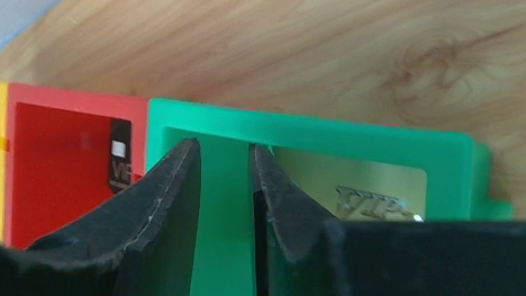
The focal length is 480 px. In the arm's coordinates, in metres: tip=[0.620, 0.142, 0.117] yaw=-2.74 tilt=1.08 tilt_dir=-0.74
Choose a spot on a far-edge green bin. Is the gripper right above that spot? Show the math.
Far-edge green bin: at (309, 132)
Spot straight below the gripper: (358, 140)
Offset right in the picture ≈ 0.021 m (as if seen from straight overhead; perspective puts the point's pixel left of the landing spot)
Offset up in the picture ≈ 0.006 m
Picture right, in the arm's axes = (cos(yaw), sin(yaw)) = (cos(-2.74), sin(-2.74)) = (-0.920, -0.391)
Picture up, in the arm's axes = (-sin(yaw), cos(yaw)) = (0.391, -0.920)
Move = offset right × picture right + offset up × picture up = 0.021 × (-0.920, -0.391) + 0.006 × (0.391, -0.920) = (-0.017, -0.014) m
Target = tip + move = (0.620, 0.142) + (-0.017, -0.014) = (0.603, 0.128) m
Distance to move = √((-0.017)² + (-0.014)²) = 0.022 m
Lined up (within 0.02 m)? 0.022 ≥ 0.02, so no
